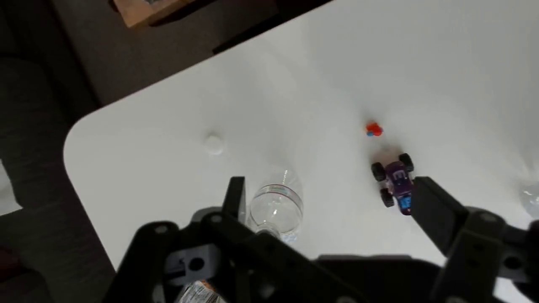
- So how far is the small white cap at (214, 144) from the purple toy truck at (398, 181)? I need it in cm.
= 26.8
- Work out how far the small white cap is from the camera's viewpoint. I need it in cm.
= 47.3
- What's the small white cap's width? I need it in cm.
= 3.2
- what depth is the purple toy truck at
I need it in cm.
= 41.0
